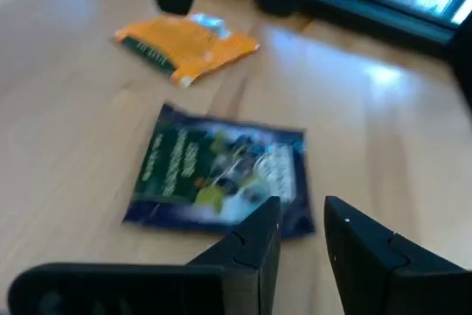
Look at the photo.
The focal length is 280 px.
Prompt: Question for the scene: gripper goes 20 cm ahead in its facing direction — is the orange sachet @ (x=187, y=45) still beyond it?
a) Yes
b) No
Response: b

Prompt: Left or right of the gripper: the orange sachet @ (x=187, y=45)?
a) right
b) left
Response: b

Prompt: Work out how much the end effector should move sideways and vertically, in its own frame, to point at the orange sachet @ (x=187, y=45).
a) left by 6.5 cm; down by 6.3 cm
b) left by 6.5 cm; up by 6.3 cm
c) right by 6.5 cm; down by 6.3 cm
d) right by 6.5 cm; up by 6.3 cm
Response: b

